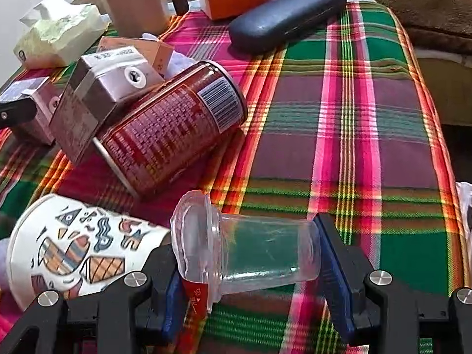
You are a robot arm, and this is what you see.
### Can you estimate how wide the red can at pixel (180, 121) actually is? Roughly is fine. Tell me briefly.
The breadth of the red can at pixel (180, 121) is about 5 cm.

